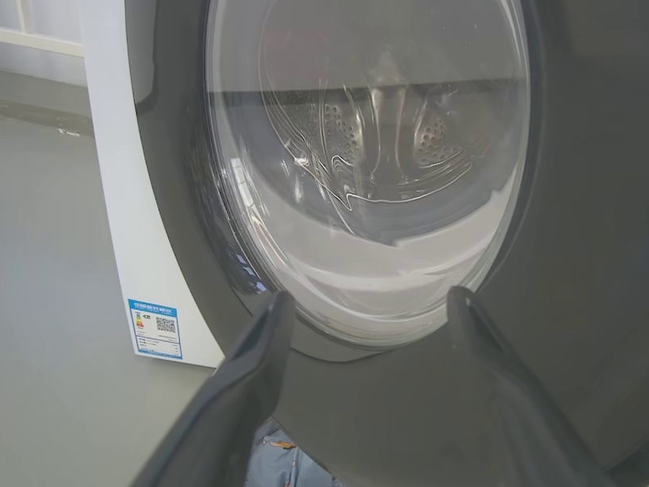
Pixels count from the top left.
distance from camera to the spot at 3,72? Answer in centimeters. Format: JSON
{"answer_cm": 142.4}
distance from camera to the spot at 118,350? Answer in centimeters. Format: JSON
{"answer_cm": 65.7}
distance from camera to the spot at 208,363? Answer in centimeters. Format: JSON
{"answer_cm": 61.5}
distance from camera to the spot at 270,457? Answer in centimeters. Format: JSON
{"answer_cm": 46.9}
